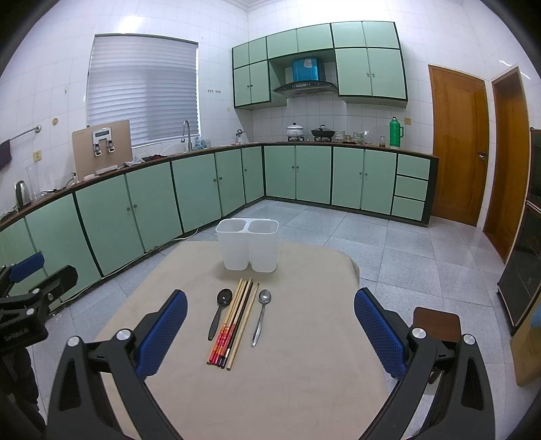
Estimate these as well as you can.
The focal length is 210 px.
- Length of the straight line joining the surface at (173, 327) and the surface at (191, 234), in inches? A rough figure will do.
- approx. 75 inches
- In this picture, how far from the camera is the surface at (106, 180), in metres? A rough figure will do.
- approx. 1.08 metres
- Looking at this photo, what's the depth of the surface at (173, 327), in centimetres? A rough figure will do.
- approx. 9 centimetres
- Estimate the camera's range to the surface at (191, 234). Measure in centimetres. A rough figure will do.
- approx. 187 centimetres
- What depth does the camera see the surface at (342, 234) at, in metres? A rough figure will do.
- approx. 1.77 metres
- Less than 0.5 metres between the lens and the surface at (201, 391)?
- yes
